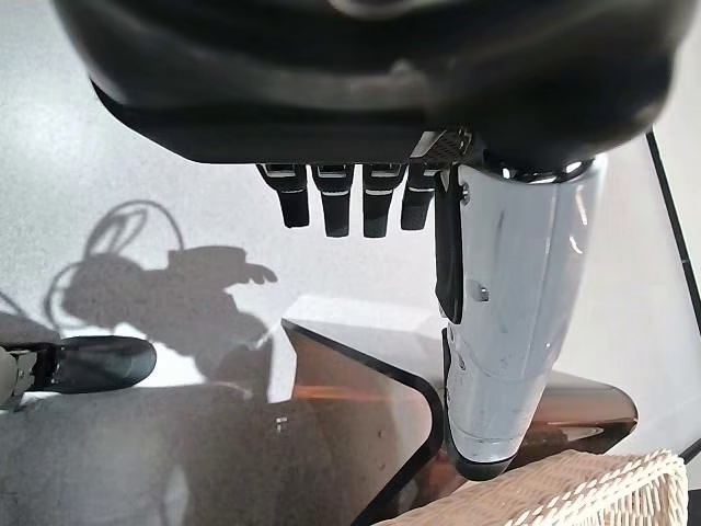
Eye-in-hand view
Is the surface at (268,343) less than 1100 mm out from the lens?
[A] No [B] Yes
B
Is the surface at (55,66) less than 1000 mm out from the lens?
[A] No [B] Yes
B
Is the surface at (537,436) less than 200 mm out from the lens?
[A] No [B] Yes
A
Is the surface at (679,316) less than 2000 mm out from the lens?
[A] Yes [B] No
A
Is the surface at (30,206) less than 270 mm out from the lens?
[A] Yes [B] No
B
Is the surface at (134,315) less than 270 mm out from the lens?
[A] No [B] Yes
A
